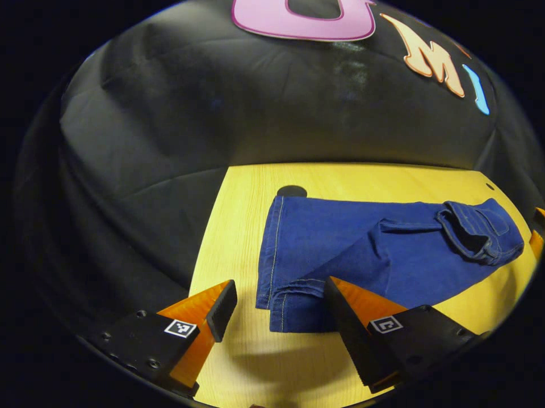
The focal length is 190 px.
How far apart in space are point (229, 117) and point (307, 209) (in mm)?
262

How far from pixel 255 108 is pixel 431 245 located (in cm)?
42.2

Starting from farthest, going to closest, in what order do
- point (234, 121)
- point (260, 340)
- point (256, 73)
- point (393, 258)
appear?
point (234, 121) → point (256, 73) → point (393, 258) → point (260, 340)

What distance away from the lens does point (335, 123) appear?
1.129ft

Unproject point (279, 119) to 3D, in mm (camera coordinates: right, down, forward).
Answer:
(12, -199, 340)

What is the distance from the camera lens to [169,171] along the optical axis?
405 millimetres

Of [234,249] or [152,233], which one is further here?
[152,233]

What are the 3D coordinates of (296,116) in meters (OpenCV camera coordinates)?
(0.047, -0.207, 0.334)

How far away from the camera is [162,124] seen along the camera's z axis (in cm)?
31.1

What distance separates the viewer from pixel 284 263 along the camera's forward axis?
204mm

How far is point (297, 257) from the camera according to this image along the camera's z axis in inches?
8.25

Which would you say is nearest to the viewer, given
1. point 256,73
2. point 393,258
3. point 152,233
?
point 393,258

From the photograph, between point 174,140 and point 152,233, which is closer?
point 174,140

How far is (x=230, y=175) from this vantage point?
0.403 metres

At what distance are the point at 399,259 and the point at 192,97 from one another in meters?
0.473

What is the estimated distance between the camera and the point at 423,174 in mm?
391

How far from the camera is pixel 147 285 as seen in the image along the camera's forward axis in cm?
36.1

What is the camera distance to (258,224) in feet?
0.899

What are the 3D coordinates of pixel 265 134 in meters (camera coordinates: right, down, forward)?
(-0.016, -0.172, 0.366)

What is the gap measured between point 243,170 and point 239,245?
241 mm

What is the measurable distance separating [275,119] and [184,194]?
32.3 centimetres

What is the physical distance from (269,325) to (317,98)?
42.1 cm
